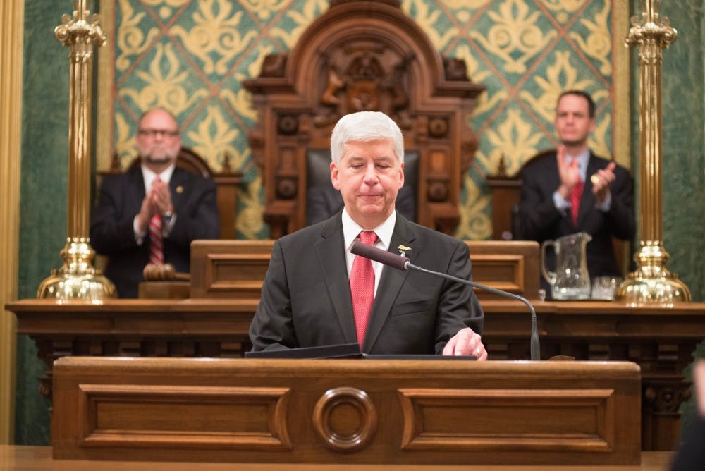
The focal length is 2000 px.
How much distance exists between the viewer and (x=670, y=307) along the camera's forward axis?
7484 mm

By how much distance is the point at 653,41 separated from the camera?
8383mm

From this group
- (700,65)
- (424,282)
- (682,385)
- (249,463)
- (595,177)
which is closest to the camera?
(249,463)

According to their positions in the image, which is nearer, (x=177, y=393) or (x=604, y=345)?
(x=177, y=393)

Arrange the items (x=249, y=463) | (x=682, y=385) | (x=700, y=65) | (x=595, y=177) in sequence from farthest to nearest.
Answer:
1. (x=700, y=65)
2. (x=595, y=177)
3. (x=682, y=385)
4. (x=249, y=463)

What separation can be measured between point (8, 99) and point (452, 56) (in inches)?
109

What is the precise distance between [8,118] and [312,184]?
1863 mm

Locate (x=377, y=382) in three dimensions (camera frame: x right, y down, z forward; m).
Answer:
(0.05, 0.27, 3.67)

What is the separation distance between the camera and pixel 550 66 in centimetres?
1172

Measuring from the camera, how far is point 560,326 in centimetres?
745

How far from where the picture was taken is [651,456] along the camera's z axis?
13.3 feet

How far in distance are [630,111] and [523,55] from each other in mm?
706

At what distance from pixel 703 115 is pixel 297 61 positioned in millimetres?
2312

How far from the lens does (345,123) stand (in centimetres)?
528

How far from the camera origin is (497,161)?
11687 mm

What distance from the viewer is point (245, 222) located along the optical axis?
11.7m

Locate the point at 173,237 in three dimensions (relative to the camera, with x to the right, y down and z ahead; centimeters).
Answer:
(-88, 1, 989)

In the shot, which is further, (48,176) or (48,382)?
(48,176)

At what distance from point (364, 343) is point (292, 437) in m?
1.44

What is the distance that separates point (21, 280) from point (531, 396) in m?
7.35

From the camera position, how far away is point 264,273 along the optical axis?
297 inches

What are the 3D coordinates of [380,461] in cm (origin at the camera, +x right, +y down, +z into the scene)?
(5, 41, 363)

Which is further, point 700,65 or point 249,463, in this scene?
point 700,65
